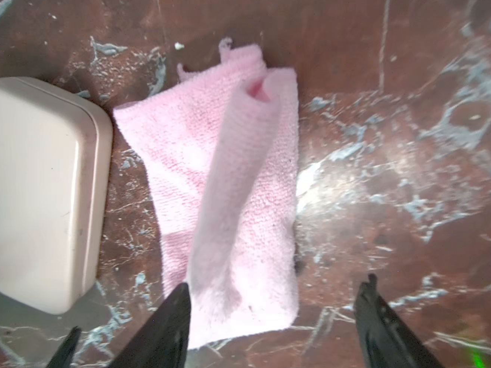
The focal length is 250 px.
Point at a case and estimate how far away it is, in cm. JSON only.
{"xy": [36, 195], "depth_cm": 15.8}
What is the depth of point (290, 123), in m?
0.141
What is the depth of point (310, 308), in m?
0.200
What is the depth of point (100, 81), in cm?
16.1
